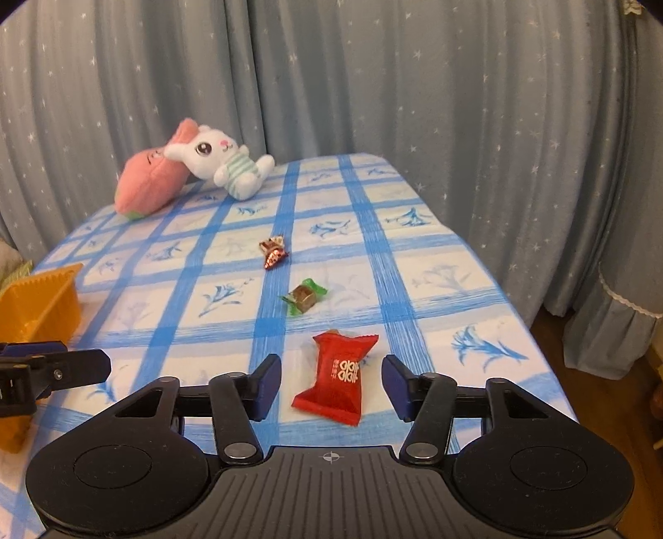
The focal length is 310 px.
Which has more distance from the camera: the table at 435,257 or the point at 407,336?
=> the table at 435,257
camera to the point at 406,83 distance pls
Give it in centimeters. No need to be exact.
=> 64 centimeters
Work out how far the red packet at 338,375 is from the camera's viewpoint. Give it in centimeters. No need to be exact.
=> 20 centimeters
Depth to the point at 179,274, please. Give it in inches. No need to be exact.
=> 14 inches
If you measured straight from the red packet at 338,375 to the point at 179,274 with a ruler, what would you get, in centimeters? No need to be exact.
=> 27 centimeters
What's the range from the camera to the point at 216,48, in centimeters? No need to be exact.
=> 51 centimeters
